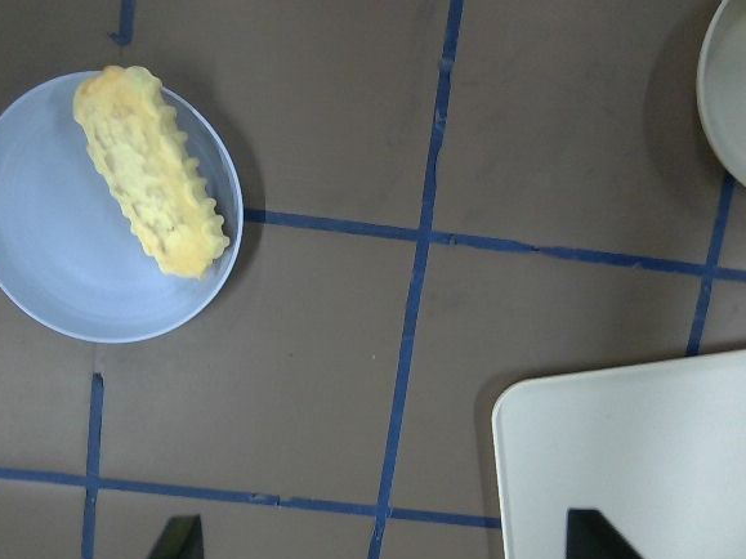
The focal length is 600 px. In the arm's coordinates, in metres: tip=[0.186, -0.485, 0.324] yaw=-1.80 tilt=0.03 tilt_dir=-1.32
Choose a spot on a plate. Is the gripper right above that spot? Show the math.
Plate: at (59, 250)
Going straight down, the gripper lands at: (340, 342)
Offset right in the image: about -0.215 m
Offset up in the image: about 0.080 m
Image right, in the arm's axes = (cos(yaw), sin(yaw)) = (cos(-1.80), sin(-1.80)) = (-0.227, -0.974)
Image up, in the arm's axes = (-sin(yaw), cos(yaw)) = (0.974, -0.227)
Move = offset right * image right + offset up * image up = -0.215 * (-0.227, -0.974) + 0.080 * (0.974, -0.227) = (0.127, 0.191) m
New position = tip + move = (0.186, -0.485) + (0.127, 0.191) = (0.313, -0.294) m
Length of the move = sqrt(0.127^2 + 0.191^2) = 0.229 m
Lined up (within 0.02 m)? 0.229 >= 0.02, so no
